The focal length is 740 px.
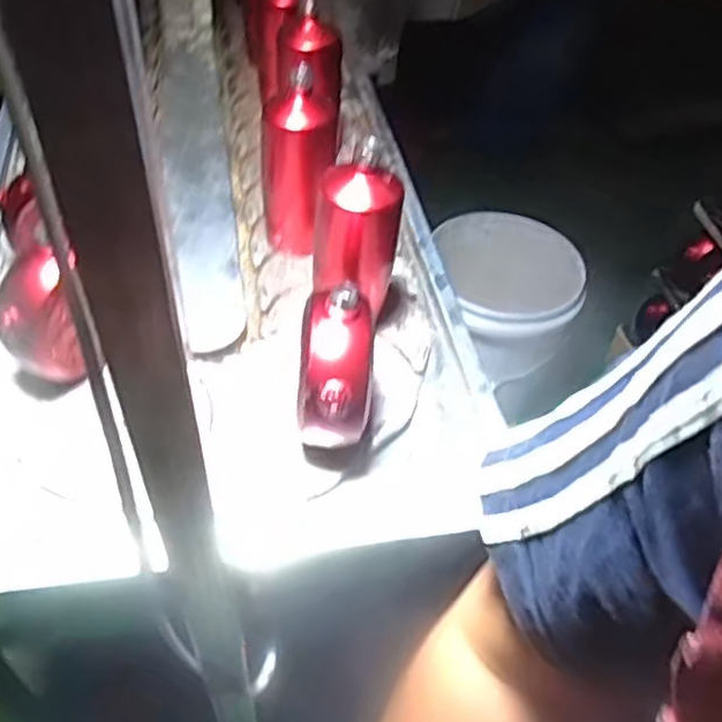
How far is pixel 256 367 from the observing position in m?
0.772

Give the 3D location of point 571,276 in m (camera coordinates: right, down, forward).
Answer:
(0.408, -0.165, 1.458)

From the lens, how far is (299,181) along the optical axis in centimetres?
80.8

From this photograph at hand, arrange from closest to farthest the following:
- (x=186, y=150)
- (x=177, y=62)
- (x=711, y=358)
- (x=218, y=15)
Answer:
(x=711, y=358) → (x=186, y=150) → (x=177, y=62) → (x=218, y=15)

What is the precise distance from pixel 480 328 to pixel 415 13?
777mm

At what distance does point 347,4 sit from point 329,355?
878 millimetres

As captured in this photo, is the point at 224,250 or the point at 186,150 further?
the point at 186,150

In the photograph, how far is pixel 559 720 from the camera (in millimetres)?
314

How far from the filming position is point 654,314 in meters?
1.540

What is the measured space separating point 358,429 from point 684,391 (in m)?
0.474

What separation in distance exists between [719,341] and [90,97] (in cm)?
19.6

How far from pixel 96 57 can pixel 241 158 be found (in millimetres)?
787

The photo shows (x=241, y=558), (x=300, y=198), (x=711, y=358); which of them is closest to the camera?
(x=711, y=358)

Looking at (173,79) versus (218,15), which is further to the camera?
(218,15)

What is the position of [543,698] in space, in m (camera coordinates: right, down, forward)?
(0.076, 0.141, 0.314)

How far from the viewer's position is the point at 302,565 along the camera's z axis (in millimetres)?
721

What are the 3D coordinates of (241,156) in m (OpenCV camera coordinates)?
(-0.161, -0.275, 0.993)

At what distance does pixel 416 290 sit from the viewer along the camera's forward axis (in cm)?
84.2

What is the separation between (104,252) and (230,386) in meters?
0.468

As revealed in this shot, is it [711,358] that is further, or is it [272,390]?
[272,390]

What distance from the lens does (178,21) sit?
1201mm

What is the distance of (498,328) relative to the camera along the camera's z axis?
51.56 inches

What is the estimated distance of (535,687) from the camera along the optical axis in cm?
31.4
